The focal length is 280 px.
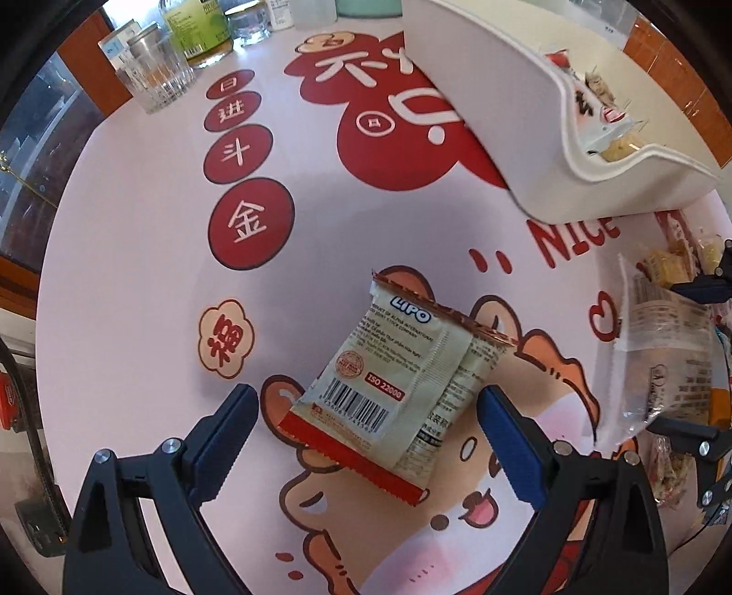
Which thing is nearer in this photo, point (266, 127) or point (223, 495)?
point (223, 495)

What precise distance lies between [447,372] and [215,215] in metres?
0.155

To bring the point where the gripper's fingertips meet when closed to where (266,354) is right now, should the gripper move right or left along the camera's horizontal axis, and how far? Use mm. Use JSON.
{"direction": "left", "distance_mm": 46}

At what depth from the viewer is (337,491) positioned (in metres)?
0.110

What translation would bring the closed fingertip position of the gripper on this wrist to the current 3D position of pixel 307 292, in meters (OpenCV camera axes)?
(-0.027, -0.043, 0.003)

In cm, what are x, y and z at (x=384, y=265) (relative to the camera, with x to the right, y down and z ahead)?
(1.0, -2.2, 13.5)

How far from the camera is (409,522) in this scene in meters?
0.105

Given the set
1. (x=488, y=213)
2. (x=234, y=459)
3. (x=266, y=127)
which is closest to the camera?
(x=234, y=459)

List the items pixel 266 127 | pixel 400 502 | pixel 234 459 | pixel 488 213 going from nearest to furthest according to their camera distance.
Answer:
pixel 234 459
pixel 400 502
pixel 488 213
pixel 266 127

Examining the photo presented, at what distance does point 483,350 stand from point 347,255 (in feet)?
0.256

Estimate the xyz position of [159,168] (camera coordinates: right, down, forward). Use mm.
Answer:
(-173, -120, 168)

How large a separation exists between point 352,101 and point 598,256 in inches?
8.06

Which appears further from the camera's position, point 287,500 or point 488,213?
point 488,213

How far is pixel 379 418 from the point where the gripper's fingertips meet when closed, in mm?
28

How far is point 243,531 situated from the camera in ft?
0.342

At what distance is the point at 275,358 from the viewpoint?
0.127 meters

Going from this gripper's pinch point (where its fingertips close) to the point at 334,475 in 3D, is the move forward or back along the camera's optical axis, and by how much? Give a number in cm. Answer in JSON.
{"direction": "back", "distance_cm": 1.8}

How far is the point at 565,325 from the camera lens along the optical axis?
0.405ft

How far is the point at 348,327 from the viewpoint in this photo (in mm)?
129

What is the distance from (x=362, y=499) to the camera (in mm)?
109

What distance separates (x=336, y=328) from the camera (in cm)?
12.9

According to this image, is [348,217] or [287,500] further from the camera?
[348,217]

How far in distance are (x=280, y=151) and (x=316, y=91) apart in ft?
0.252

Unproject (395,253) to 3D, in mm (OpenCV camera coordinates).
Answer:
(15, -28, 136)

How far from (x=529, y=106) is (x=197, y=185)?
204mm

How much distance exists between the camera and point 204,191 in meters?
0.155

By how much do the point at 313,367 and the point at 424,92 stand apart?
0.712 ft
